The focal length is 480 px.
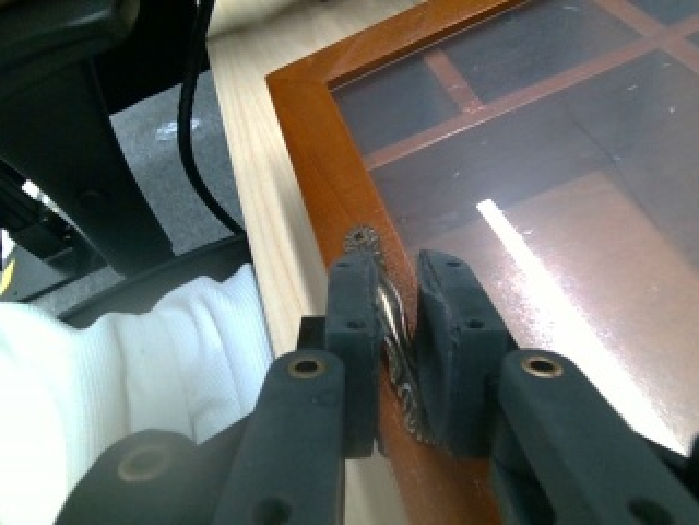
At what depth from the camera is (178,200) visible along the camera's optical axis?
1372 mm

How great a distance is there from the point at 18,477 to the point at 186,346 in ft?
0.328

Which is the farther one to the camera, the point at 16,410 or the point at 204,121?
the point at 204,121

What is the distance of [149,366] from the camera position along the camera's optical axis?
279 mm

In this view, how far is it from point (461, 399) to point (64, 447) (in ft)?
0.745

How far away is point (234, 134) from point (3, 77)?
14.9cm

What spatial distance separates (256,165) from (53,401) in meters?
0.163

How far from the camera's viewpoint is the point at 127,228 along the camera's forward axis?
1.455ft

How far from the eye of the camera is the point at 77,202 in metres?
0.407

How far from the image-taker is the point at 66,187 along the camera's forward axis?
39.2cm

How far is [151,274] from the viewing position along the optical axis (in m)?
0.445

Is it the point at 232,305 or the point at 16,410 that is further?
the point at 232,305

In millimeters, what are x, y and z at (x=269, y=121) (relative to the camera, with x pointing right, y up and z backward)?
(-48, 85, -285)

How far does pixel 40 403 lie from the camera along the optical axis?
242mm

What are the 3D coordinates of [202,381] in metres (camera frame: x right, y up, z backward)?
(-0.085, -0.068, -0.273)

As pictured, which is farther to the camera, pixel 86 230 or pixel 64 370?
pixel 86 230

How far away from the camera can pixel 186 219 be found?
1.315m

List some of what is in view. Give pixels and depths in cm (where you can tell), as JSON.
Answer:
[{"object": "glass", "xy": [593, 184]}, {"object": "white sleeve", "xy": [77, 372], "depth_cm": 26.0}, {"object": "small metal handle", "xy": [394, 329]}]
